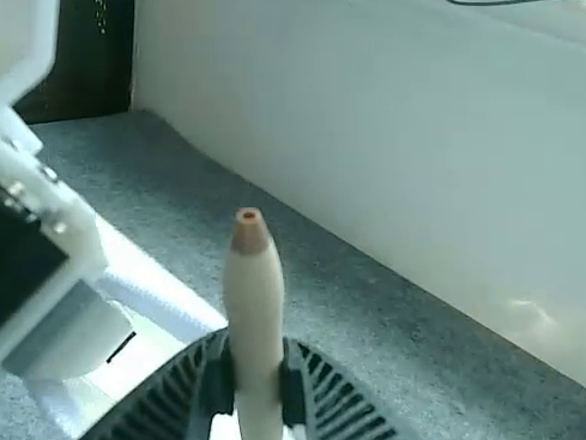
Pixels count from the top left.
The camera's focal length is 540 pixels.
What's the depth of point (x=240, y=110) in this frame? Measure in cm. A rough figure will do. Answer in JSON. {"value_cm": 60}
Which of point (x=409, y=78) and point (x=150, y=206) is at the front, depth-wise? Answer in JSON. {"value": "point (x=409, y=78)"}
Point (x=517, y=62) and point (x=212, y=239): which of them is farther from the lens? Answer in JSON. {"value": "point (x=212, y=239)"}
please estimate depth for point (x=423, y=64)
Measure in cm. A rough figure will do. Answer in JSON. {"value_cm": 45}
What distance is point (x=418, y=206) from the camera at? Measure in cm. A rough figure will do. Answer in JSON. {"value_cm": 49}
